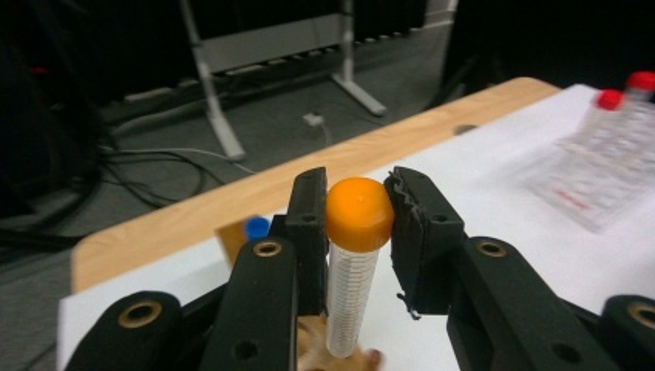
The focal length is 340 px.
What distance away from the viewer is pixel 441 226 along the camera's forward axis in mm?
72

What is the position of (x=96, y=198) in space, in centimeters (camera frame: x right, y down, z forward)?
(-92.1, 5.0, 132.8)

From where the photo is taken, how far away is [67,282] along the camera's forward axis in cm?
104.8

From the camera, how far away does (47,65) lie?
109.1 cm

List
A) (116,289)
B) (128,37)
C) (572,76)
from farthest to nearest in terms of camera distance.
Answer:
(128,37), (572,76), (116,289)

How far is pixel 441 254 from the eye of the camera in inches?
2.92

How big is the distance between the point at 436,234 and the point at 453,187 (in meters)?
0.358

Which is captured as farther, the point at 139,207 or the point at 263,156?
the point at 263,156

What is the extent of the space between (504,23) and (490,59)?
0.153 m

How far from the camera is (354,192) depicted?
0.306ft

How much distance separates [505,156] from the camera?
0.448 meters

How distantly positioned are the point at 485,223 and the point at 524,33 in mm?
1312

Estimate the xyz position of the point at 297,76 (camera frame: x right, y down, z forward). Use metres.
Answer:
(-0.185, -0.671, 2.052)

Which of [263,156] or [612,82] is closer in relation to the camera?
[612,82]

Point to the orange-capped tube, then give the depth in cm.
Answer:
[354, 271], 10.2 cm

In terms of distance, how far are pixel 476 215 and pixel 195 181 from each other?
4.040 ft

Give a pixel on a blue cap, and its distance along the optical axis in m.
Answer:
[257,228], 0.209 m

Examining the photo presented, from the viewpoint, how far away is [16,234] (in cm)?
105.3

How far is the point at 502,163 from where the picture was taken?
0.438m
